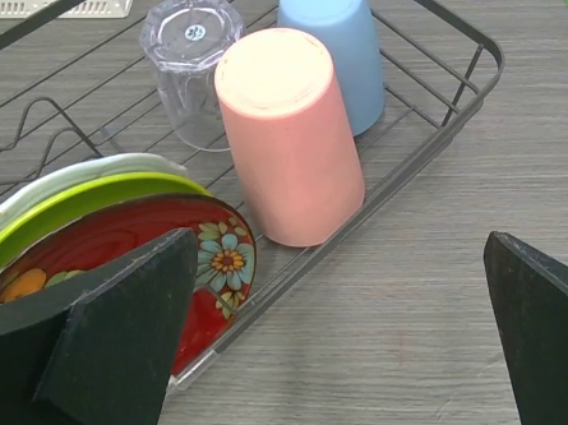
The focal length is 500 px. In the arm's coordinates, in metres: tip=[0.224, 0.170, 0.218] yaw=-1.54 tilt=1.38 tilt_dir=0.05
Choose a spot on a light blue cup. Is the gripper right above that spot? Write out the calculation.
Light blue cup: at (324, 4)
Spot straight below the gripper: (363, 363)
Offset right in the picture ≈ -0.017 m
Offset up in the picture ≈ 0.186 m
Picture right, in the arm's axes = (cos(yaw), sin(yaw)) = (cos(-1.54), sin(-1.54)) = (0.031, -1.000)
Picture up, in the arm's axes = (-sin(yaw), cos(yaw)) = (1.000, 0.031)
Move = offset right * picture right + offset up * picture up = -0.017 * (0.031, -1.000) + 0.186 * (1.000, 0.031) = (0.185, 0.023) m
Goal = tip + move = (0.224, 0.170) + (0.185, 0.023) = (0.409, 0.193) m
Distance to move = sqrt(0.185^2 + 0.023^2) = 0.186 m
Lined up (within 0.02 m)? 0.186 >= 0.02, so no
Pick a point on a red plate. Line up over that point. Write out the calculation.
Red plate: at (104, 236)
Spot straight below the gripper: (363, 363)
Offset right in the picture ≈ -0.114 m
Offset up in the picture ≈ 0.033 m
Picture right, in the arm's axes = (cos(yaw), sin(yaw)) = (cos(-1.54), sin(-1.54)) = (0.031, -1.000)
Picture up, in the arm's axes = (-sin(yaw), cos(yaw)) = (1.000, 0.031)
Move = offset right * picture right + offset up * picture up = -0.114 * (0.031, -1.000) + 0.033 * (1.000, 0.031) = (0.029, 0.115) m
Goal = tip + move = (0.224, 0.170) + (0.029, 0.115) = (0.253, 0.285) m
Distance to move = sqrt(0.029^2 + 0.115^2) = 0.119 m
Lined up to begin with (within 0.02 m)? 0.119 >= 0.02, so no
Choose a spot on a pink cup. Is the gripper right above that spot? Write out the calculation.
Pink cup: at (299, 172)
Spot straight below the gripper: (363, 363)
Offset right in the picture ≈ -0.031 m
Offset up in the picture ≈ 0.081 m
Picture right, in the arm's axes = (cos(yaw), sin(yaw)) = (cos(-1.54), sin(-1.54)) = (0.031, -1.000)
Picture up, in the arm's axes = (-sin(yaw), cos(yaw)) = (1.000, 0.031)
Move = offset right * picture right + offset up * picture up = -0.031 * (0.031, -1.000) + 0.081 * (1.000, 0.031) = (0.080, 0.034) m
Goal = tip + move = (0.224, 0.170) + (0.080, 0.034) = (0.304, 0.204) m
Distance to move = sqrt(0.080^2 + 0.034^2) = 0.087 m
Lined up (within 0.02 m)? 0.087 >= 0.02, so no
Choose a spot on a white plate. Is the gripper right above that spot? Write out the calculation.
White plate: at (83, 172)
Spot straight below the gripper: (363, 363)
Offset right in the picture ≈ -0.128 m
Offset up in the picture ≈ 0.062 m
Picture right, in the arm's axes = (cos(yaw), sin(yaw)) = (cos(-1.54), sin(-1.54)) = (0.031, -1.000)
Picture up, in the arm's axes = (-sin(yaw), cos(yaw)) = (1.000, 0.031)
Move = offset right * picture right + offset up * picture up = -0.128 * (0.031, -1.000) + 0.062 * (1.000, 0.031) = (0.058, 0.130) m
Goal = tip + move = (0.224, 0.170) + (0.058, 0.130) = (0.282, 0.300) m
Distance to move = sqrt(0.058^2 + 0.130^2) = 0.142 m
Lined up (within 0.02 m)? 0.142 >= 0.02, so no
